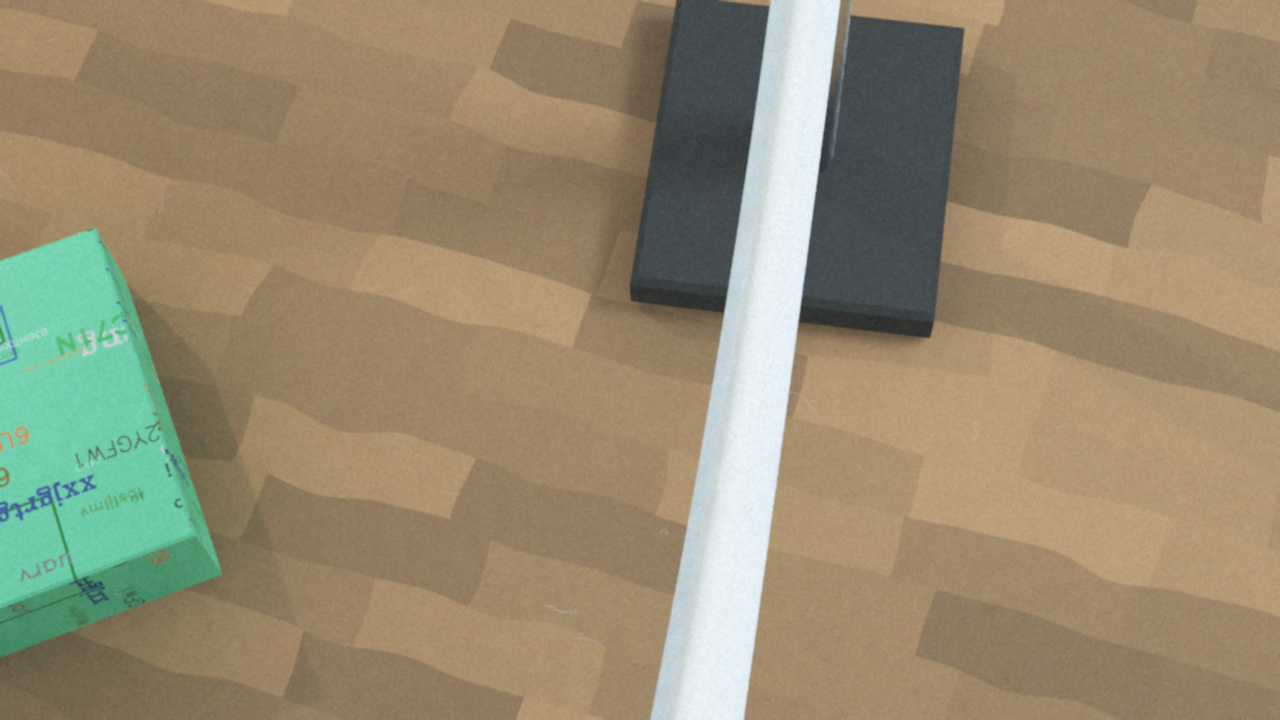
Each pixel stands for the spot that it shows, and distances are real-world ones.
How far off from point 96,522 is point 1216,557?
0.292m

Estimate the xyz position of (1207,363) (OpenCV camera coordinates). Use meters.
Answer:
(0.156, 0.001, 0.597)

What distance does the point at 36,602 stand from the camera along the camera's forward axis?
1.798ft

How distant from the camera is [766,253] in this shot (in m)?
0.384

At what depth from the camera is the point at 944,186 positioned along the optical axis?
604mm

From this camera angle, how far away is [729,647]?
33.4cm

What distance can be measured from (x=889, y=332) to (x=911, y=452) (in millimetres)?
35

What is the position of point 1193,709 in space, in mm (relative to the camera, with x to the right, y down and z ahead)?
(143, 90, 560)

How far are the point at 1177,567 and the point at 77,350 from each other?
29.6 centimetres

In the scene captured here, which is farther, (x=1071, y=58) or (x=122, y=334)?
(x=1071, y=58)

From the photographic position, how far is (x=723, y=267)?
595 mm

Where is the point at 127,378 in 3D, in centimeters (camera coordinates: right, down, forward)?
(-13.4, 0.5, 56.5)

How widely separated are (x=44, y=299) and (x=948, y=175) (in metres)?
0.249

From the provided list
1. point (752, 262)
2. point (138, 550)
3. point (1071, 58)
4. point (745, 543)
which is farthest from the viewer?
point (1071, 58)

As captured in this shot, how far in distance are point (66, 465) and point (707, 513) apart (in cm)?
27.6

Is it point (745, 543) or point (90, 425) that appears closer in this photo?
point (745, 543)

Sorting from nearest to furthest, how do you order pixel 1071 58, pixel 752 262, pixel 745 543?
pixel 745 543
pixel 752 262
pixel 1071 58

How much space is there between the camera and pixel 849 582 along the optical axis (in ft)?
1.887

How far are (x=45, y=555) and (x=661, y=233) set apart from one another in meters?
0.185

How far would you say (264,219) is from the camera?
0.621m

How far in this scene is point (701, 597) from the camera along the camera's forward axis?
31.0cm

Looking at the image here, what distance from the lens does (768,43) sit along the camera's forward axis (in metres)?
0.433

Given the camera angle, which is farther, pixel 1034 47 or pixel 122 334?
pixel 1034 47
